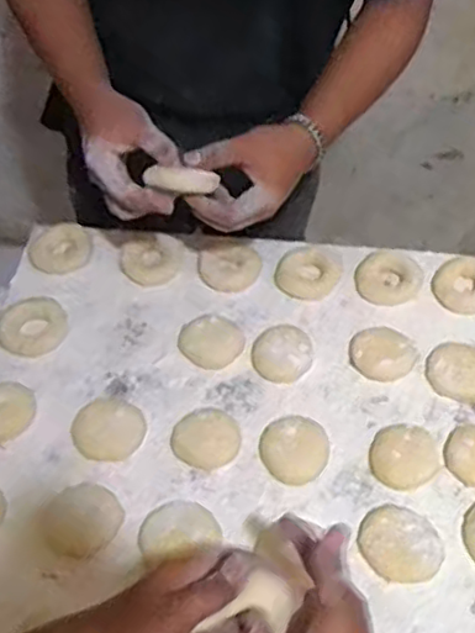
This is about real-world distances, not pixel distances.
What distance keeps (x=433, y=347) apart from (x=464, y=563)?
0.795ft

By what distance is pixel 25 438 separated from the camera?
74.0 cm

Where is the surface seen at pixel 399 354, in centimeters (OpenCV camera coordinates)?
(16.5, 3.9, 76.3)

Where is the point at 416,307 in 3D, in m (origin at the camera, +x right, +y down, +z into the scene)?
(0.198, -0.009, 0.830)

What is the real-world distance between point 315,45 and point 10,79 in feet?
4.097

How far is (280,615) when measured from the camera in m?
0.476

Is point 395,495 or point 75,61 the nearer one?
point 395,495

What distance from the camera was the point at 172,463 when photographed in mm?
716

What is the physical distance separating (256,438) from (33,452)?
0.212 m

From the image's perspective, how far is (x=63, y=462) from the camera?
72.1 centimetres

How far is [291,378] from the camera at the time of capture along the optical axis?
30.38 inches

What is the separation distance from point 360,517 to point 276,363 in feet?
0.581

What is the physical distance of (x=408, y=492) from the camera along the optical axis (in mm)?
690

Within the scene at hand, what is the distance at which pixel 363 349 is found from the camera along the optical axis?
2.554 feet

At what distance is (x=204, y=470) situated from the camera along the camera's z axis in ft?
2.339

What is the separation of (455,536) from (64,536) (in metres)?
0.347

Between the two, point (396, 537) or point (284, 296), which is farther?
point (284, 296)

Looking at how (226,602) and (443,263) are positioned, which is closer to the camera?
(226,602)

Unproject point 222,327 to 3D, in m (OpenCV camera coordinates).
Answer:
(-0.015, 0.013, 0.811)

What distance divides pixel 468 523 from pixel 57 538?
36.4 cm

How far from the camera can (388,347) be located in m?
0.769

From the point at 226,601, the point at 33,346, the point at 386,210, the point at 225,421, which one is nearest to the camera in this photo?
the point at 226,601

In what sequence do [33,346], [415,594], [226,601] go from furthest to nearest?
[33,346], [415,594], [226,601]
